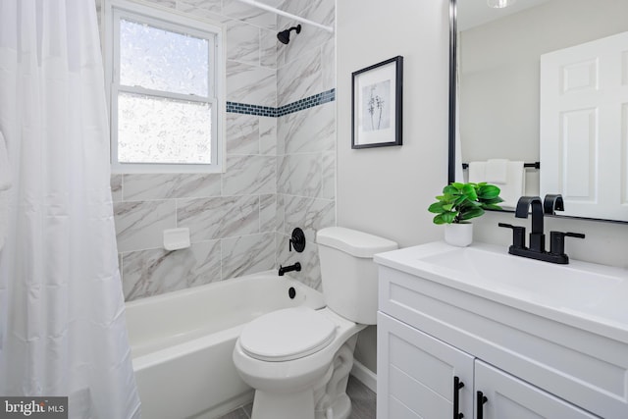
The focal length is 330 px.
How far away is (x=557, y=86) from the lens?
1.10m

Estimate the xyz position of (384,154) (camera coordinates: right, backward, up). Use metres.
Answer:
(0.36, -1.70, 0.28)

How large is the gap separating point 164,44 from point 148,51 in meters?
0.12

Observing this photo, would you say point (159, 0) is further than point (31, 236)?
Yes

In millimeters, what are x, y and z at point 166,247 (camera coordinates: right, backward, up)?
(-949, -2111, -246)

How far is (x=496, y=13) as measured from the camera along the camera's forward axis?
1.26 meters

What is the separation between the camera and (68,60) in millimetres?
1093

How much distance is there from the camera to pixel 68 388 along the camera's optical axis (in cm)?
111

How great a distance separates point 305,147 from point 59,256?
1.52 m

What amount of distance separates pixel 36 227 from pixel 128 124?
48.2 inches

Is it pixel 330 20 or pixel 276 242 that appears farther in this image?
pixel 276 242

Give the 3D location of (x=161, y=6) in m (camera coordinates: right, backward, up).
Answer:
(-0.95, -2.05, 1.27)

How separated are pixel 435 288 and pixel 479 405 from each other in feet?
1.01

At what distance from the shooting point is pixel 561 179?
110cm

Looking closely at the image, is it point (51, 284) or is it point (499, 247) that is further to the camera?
point (499, 247)

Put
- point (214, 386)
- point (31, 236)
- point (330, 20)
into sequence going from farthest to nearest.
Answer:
point (330, 20), point (214, 386), point (31, 236)

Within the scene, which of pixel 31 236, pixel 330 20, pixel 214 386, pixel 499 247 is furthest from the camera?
pixel 330 20

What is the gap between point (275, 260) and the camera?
2.65 m

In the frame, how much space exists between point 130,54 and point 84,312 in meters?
1.65

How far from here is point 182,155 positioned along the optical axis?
2262 millimetres

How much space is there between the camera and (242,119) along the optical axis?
2.41 meters

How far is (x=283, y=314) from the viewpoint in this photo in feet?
5.36

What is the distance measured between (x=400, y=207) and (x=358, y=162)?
0.39m
